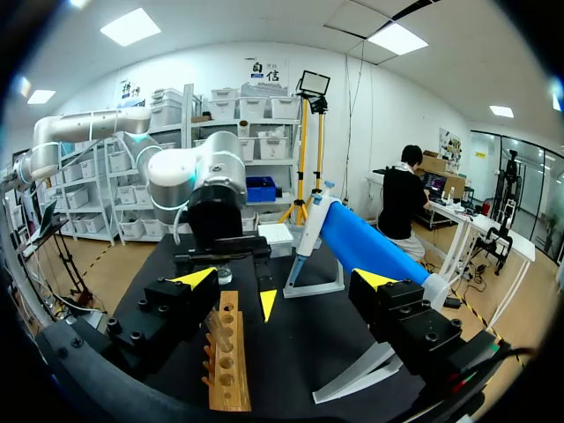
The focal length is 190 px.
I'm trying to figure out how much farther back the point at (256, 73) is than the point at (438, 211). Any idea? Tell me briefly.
That's about 0.68 metres.
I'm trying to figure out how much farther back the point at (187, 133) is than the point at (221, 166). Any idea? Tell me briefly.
That's about 1.28 metres.
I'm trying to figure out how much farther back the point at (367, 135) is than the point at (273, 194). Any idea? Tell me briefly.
That's about 0.61 metres.
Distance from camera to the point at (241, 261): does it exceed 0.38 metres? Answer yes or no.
yes
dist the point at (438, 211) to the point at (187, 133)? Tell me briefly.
That's roughly 2.49 metres.
